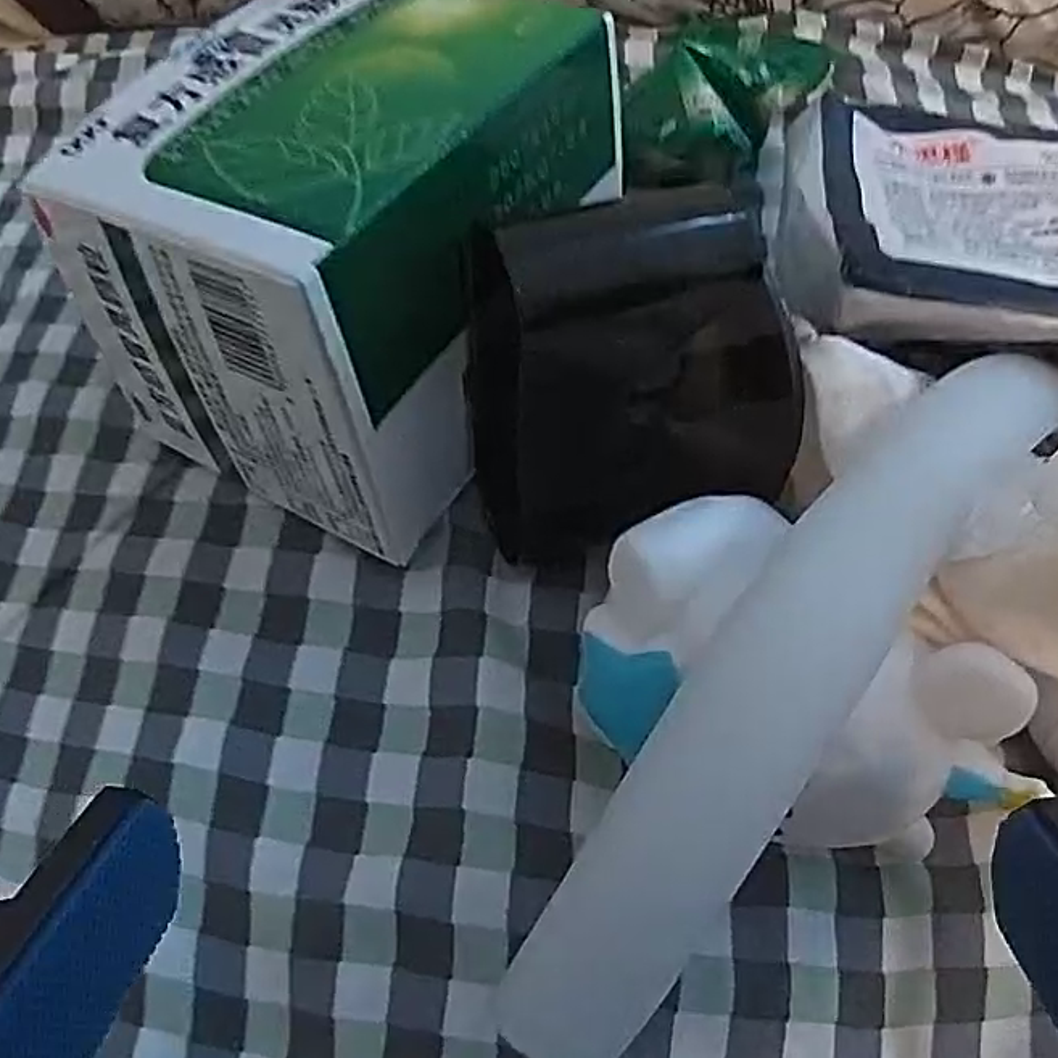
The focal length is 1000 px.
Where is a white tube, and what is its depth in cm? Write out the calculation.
Pixel: (796, 654)
Edges: (703, 650), (830, 741)
Size in the image = √((830 − 703)² + (741 − 650)²) = 156 px
Actual size ≈ 2.2 cm
Distance = focal length × actual size ÷ size in the image = 1000 × 2.2 ÷ 156 = 14.1 cm
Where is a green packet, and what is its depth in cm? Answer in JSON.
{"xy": [715, 87], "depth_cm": 24.5}
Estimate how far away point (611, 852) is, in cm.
12.7
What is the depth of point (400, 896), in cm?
15.9
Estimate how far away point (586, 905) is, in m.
0.126
